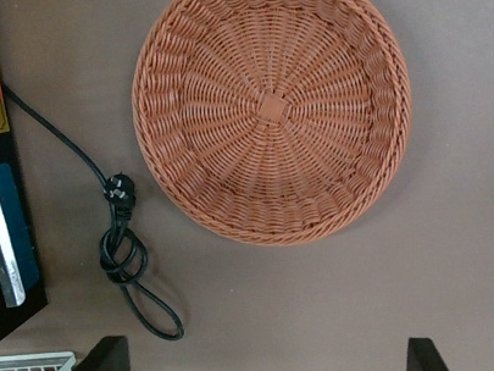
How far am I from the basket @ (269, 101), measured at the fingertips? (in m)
0.394 m
